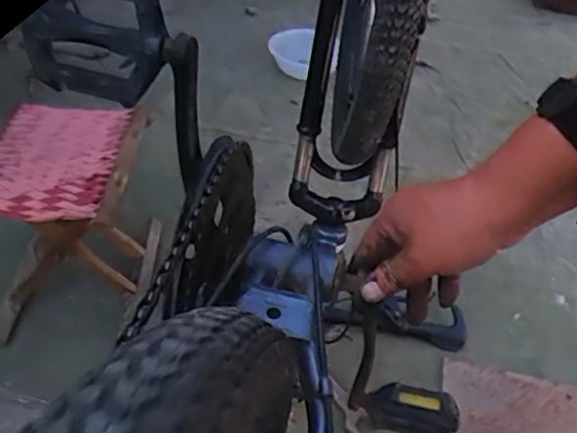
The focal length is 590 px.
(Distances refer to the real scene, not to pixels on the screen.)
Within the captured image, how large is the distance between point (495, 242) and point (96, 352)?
1006mm

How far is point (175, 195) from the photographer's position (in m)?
1.258

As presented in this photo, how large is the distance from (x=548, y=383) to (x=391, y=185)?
1.556ft

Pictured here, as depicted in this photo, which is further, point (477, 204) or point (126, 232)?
point (126, 232)

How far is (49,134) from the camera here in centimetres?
98.4

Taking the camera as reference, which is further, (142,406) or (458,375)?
(458,375)

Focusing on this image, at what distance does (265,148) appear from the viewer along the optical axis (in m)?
1.552

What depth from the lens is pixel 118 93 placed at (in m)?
0.362

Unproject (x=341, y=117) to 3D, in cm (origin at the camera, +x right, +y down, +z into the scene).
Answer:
(8.5, -15.8, 94.8)

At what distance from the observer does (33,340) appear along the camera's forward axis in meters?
1.090

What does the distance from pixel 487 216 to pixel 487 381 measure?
752mm

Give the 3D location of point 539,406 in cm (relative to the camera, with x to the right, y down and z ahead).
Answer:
(42.6, 32.2, 100.5)

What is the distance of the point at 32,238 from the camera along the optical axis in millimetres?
1128

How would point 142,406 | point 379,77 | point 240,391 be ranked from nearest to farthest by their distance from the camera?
point 142,406 < point 240,391 < point 379,77

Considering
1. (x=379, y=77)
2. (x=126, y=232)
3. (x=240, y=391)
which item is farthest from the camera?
(x=126, y=232)

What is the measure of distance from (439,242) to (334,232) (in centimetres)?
55.1

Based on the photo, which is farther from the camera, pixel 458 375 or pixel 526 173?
pixel 458 375

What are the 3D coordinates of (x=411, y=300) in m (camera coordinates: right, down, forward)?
(0.096, 0.066, 0.463)

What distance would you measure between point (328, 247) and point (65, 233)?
419 mm

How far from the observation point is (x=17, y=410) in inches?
37.91

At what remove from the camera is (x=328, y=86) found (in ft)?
2.971

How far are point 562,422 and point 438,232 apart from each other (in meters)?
0.757

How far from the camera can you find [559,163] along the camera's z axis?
359 millimetres
